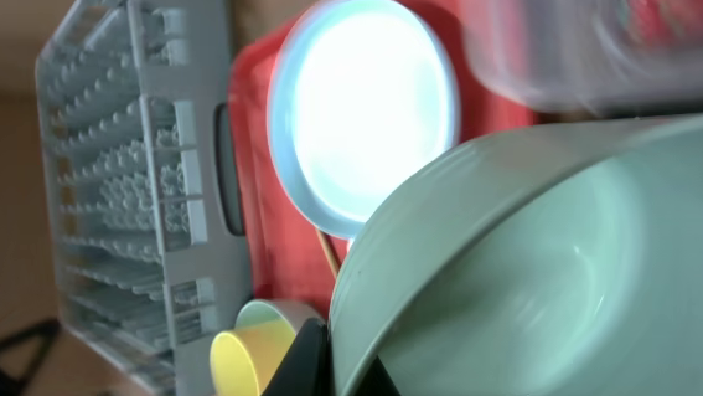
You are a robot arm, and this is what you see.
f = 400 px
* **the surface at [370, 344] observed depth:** 7 centimeters
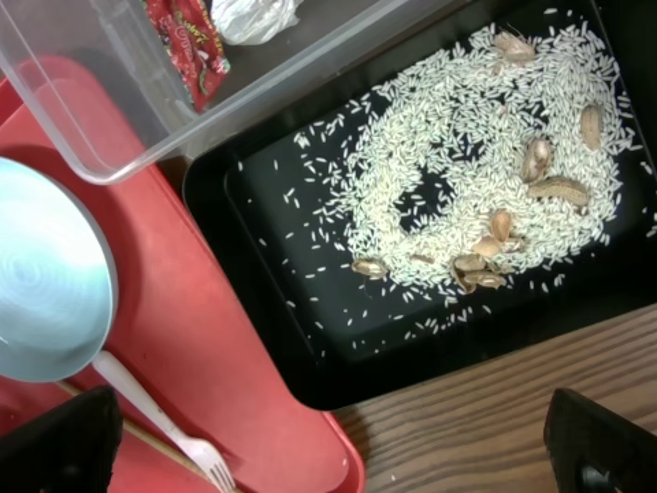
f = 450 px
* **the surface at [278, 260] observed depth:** 32 centimeters
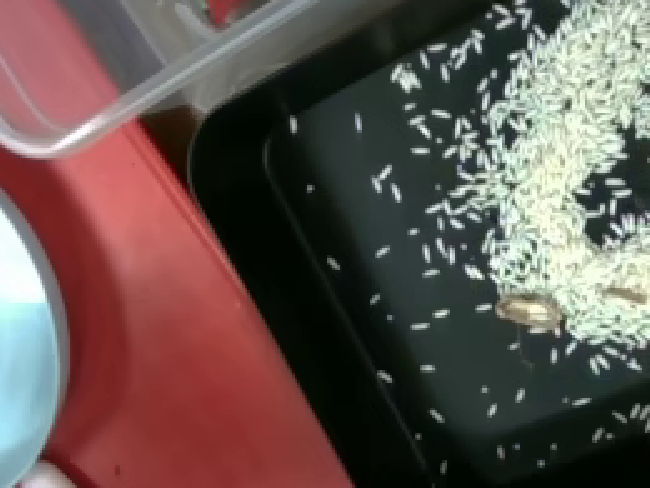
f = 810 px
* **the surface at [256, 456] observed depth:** 35 centimeters
